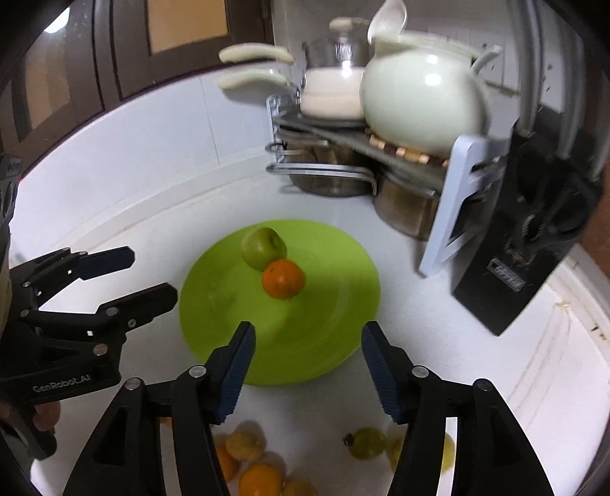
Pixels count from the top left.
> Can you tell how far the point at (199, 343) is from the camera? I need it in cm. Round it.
20cm.
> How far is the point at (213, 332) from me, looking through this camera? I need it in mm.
218mm.
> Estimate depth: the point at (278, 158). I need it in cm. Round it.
48cm.
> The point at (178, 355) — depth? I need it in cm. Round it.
21cm.
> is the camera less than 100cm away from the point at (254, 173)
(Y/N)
Y.
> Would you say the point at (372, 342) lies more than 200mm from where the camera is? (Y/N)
N.
